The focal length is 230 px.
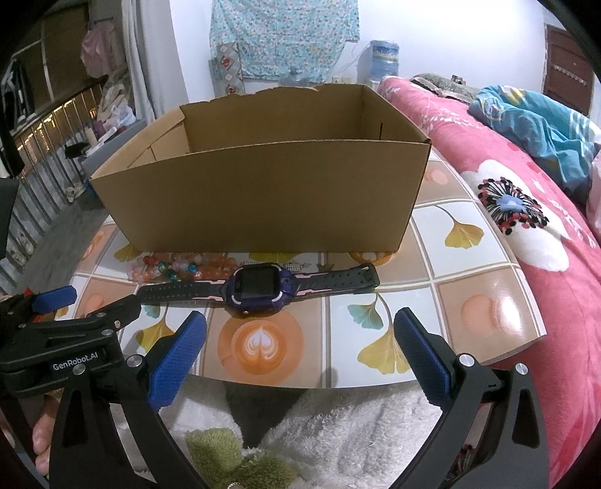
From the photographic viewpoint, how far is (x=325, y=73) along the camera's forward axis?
65.31 inches

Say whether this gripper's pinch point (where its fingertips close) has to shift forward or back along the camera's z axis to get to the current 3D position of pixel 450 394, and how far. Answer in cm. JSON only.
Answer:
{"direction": "back", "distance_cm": 7.7}

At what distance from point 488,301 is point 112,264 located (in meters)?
0.413

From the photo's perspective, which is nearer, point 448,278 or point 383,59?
point 448,278

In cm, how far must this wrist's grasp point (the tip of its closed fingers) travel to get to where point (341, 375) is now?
6.3

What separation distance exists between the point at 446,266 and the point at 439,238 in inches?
1.39

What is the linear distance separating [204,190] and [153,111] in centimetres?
198.2

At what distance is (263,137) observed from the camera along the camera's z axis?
351 mm

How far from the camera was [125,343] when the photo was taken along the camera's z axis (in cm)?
16.2

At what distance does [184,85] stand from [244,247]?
6.205ft

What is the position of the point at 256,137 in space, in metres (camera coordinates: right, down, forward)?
(-0.070, -0.186, 0.351)

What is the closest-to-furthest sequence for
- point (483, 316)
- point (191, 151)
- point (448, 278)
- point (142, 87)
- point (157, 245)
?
1. point (483, 316)
2. point (448, 278)
3. point (157, 245)
4. point (191, 151)
5. point (142, 87)

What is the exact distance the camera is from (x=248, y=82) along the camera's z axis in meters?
1.763

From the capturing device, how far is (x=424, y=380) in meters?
0.070

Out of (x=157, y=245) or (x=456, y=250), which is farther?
(x=157, y=245)

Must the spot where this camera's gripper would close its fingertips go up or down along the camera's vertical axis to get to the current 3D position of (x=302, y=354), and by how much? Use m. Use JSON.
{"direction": "down", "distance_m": 0.041}

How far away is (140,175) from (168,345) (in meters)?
0.142

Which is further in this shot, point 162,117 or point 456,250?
point 162,117

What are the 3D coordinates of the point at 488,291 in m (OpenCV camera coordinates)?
(0.170, 0.038, 0.152)

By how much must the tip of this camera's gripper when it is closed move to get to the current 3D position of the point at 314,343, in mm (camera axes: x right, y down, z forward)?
(11, 34, 33)

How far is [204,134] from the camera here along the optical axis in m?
0.337

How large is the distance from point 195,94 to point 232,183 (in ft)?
6.619

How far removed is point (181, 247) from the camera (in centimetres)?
22.4

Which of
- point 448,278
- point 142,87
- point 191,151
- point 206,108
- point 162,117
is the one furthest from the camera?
point 142,87

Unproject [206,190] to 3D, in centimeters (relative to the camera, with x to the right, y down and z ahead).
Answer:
(-7.0, -4.4, 16.1)

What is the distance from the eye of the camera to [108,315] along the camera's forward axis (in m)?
0.101

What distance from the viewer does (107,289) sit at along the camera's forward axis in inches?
7.91
